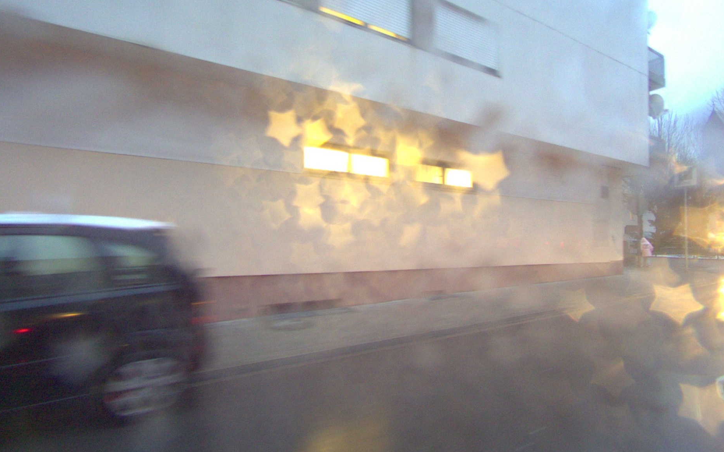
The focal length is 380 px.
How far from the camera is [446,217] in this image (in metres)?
9.40

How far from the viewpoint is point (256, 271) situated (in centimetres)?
694

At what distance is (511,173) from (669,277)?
6.54 m

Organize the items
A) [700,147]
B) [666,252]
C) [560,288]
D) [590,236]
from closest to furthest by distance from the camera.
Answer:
[560,288]
[590,236]
[700,147]
[666,252]

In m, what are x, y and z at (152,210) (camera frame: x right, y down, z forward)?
(-3.30, -0.24, 6.05)

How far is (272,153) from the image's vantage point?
23.3 ft

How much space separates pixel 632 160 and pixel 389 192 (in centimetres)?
976

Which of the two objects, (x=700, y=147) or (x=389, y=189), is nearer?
(x=389, y=189)

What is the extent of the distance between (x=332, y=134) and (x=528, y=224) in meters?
6.54

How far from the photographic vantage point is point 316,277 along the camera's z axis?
24.8 ft

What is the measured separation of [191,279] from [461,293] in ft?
22.8

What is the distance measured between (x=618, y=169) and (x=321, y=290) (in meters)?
12.6

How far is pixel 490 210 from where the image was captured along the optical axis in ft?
33.6

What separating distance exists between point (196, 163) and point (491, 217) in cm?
737

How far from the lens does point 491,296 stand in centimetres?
844

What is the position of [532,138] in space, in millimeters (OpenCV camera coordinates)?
(4612, -2280, 10399)

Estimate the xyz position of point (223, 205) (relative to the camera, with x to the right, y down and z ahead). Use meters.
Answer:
(-2.37, -0.33, 6.61)

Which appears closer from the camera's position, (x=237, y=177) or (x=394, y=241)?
(x=237, y=177)

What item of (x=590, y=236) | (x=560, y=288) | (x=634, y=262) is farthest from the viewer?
(x=634, y=262)

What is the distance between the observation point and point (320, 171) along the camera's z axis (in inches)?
302

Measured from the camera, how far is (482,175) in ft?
33.4

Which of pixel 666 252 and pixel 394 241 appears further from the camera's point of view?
pixel 666 252

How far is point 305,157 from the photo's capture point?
24.5 ft
